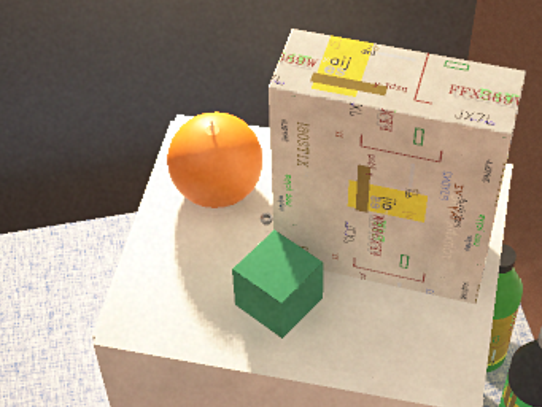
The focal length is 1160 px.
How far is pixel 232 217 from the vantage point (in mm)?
1020

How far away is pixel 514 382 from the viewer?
1.18 metres

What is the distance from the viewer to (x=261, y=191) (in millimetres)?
1037

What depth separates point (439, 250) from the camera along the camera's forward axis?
91.4cm

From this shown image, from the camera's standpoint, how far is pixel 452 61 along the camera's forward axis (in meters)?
0.84

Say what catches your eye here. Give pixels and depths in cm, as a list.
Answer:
- bottle (536, 396): 116.8 cm
- box (390, 159): 84.8 cm
- cube (278, 283): 91.1 cm

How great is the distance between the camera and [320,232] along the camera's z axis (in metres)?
0.94

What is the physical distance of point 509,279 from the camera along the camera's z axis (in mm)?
1241
